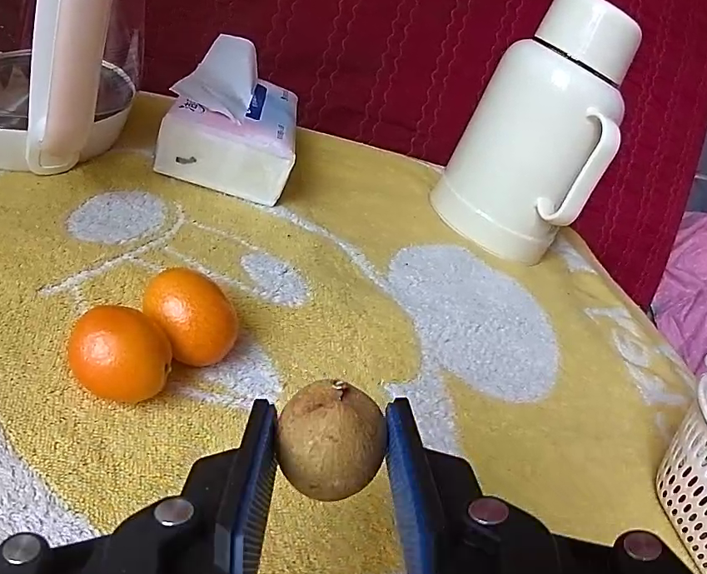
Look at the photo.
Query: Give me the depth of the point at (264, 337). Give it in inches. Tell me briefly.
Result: 9.8 inches or so.
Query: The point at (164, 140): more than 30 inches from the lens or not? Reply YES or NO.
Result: NO
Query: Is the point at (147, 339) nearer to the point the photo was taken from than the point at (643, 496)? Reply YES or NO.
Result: YES
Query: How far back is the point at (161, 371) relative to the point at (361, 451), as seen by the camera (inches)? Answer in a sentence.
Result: That's about 3.0 inches.
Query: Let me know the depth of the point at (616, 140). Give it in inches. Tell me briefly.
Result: Estimated at 13.9 inches.
